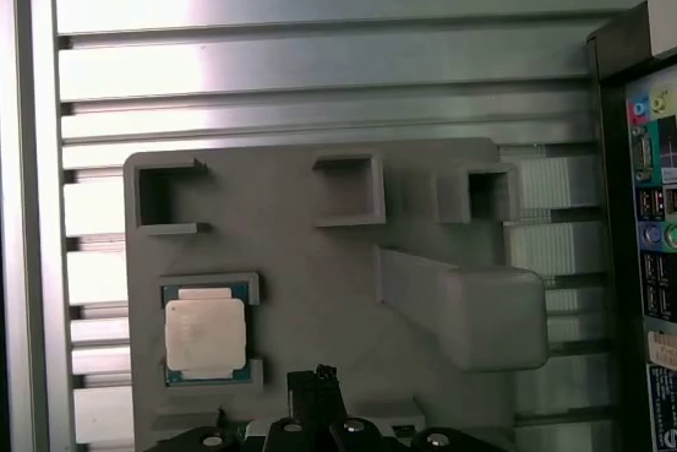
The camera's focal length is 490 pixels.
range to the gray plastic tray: 281mm
